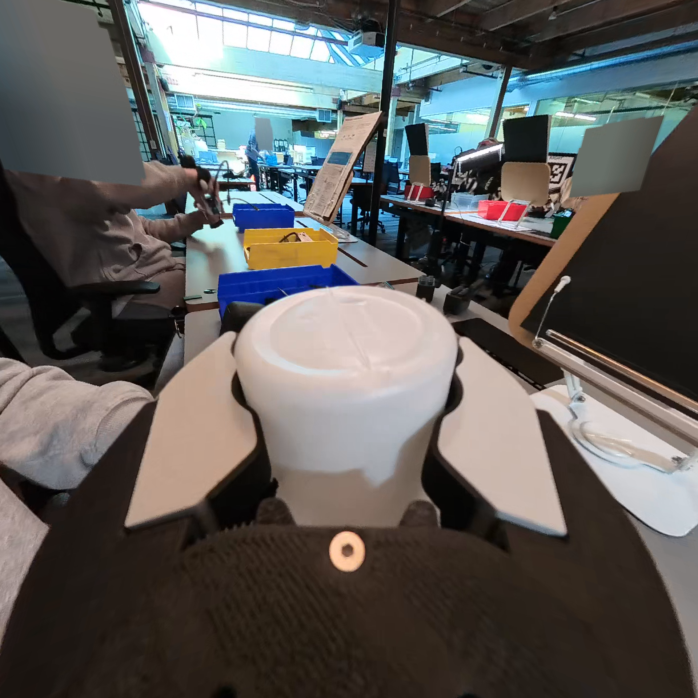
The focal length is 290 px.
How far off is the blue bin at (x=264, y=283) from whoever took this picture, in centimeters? around 69.3 cm
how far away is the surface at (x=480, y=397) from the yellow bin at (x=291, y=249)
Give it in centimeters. around 91.4 cm
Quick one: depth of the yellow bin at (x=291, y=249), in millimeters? around 916 mm
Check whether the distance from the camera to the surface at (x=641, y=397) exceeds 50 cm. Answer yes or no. no
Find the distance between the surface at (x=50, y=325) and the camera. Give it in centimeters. around 96.5 cm
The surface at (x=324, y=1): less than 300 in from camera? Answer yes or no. yes
